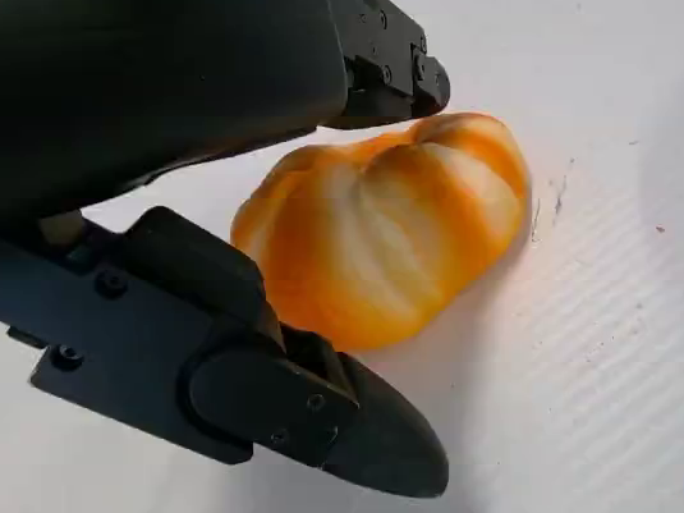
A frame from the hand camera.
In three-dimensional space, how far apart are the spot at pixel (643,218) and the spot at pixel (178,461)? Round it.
18 cm
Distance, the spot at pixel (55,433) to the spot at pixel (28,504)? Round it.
3 cm
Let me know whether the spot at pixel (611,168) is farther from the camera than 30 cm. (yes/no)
No
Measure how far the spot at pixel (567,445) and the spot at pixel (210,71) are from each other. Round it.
12 cm
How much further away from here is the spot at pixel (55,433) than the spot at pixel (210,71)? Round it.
16 cm
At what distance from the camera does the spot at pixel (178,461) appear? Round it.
19 cm
